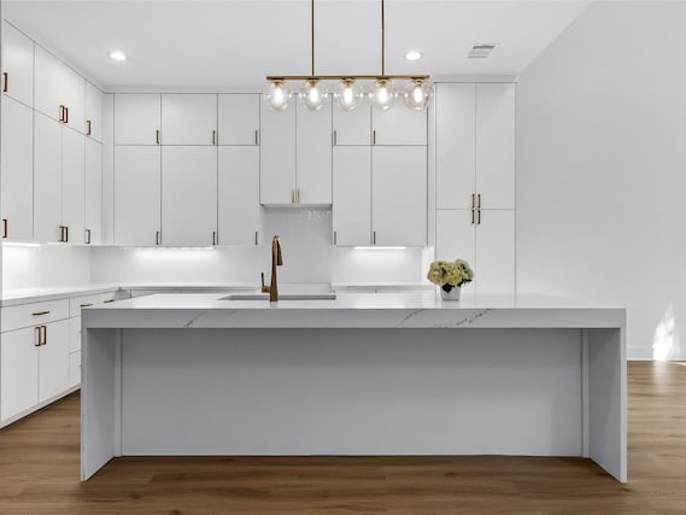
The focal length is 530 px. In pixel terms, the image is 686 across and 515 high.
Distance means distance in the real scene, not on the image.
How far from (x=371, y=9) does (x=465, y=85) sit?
1662mm

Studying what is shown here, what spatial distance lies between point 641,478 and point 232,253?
4303mm

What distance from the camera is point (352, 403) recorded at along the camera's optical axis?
9.66 feet

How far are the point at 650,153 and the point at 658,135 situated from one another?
221mm

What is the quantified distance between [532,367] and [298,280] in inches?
128

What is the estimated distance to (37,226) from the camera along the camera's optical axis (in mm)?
4202

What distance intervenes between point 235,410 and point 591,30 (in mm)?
5565

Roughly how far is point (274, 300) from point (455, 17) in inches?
96.0

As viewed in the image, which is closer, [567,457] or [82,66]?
[567,457]

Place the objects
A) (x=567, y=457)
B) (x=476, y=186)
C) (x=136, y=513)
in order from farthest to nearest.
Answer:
1. (x=476, y=186)
2. (x=567, y=457)
3. (x=136, y=513)

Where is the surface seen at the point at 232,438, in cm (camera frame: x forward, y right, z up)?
(297, -62, -102)

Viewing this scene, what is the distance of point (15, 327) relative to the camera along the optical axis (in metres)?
3.62

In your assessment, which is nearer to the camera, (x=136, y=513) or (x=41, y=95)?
(x=136, y=513)

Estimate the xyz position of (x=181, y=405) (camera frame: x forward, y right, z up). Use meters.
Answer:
(2.96, -0.90, -0.83)

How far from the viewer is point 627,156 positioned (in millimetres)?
5796

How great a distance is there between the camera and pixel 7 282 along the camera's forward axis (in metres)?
4.34

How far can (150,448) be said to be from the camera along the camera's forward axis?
9.77 feet

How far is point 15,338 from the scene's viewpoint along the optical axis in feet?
11.9

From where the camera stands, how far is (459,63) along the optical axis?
184 inches

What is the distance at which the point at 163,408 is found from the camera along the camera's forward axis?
297cm

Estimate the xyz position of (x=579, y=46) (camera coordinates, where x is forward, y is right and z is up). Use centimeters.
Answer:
(583, 265, 236)

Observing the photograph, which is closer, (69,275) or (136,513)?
(136,513)

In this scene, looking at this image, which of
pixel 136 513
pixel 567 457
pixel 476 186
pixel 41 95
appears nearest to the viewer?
pixel 136 513
